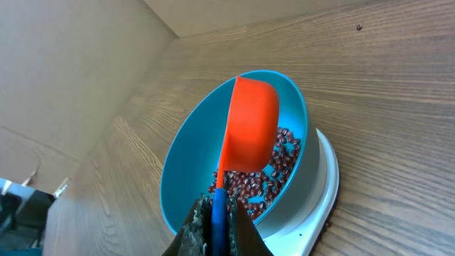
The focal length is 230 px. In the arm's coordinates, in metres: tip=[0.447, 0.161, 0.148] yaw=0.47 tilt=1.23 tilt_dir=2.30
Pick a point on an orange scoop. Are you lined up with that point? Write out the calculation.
Orange scoop: at (252, 124)
Going straight down, the gripper lands at: (225, 211)
Gap right in the picture: about 0.011 m
Gap up in the picture: about 0.048 m
Picture right, in the arm's axes = (cos(yaw), sin(yaw)) = (cos(0.47), sin(0.47)) = (0.892, 0.453)
Picture up, in the arm's axes = (-sin(yaw), cos(yaw)) = (-0.453, 0.892)
Move = gap right * picture right + gap up * picture up = 0.011 * (0.892, 0.453) + 0.048 * (-0.453, 0.892) = (-0.012, 0.048) m
New position = tip + move = (0.447, 0.161) + (-0.012, 0.048) = (0.435, 0.209) m
Distance to move = sqrt((-0.012)^2 + 0.048^2) = 0.049 m
Lined up (within 0.02 m)? 0.049 >= 0.02, so no
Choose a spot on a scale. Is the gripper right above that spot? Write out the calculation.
Scale: at (293, 241)
Going straight down, the gripper lands at: (225, 211)
Gap right in the picture: about -0.028 m (measured parallel to the ground, though from here the point appears right of the landing spot)
Gap up in the picture: about 0.022 m (measured parallel to the ground, though from here the point appears below the landing spot)
Picture right, in the arm's axes = (cos(yaw), sin(yaw)) = (cos(0.47), sin(0.47)) = (0.892, 0.453)
Picture up, in the arm's axes = (-sin(yaw), cos(yaw)) = (-0.453, 0.892)
Move = gap right * picture right + gap up * picture up = -0.028 * (0.892, 0.453) + 0.022 * (-0.453, 0.892) = (-0.035, 0.007) m
New position = tip + move = (0.447, 0.161) + (-0.035, 0.007) = (0.412, 0.168) m
Distance to move = sqrt((-0.035)^2 + 0.007^2) = 0.036 m
Lined up (within 0.02 m)? 0.036 >= 0.02, so no
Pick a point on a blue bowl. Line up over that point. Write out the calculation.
Blue bowl: at (193, 155)
Going straight down, the gripper lands at: (225, 211)
Gap right in the picture: about -0.117 m
Gap up in the picture: about 0.123 m
Picture right, in the arm's axes = (cos(yaw), sin(yaw)) = (cos(0.47), sin(0.47)) = (0.892, 0.453)
Picture up, in the arm's axes = (-sin(yaw), cos(yaw)) = (-0.453, 0.892)
Move = gap right * picture right + gap up * picture up = -0.117 * (0.892, 0.453) + 0.123 * (-0.453, 0.892) = (-0.160, 0.057) m
New position = tip + move = (0.447, 0.161) + (-0.160, 0.057) = (0.287, 0.218) m
Distance to move = sqrt((-0.160)^2 + 0.057^2) = 0.170 m
Lined up before moving (within 0.02 m)? 0.170 >= 0.02, so no
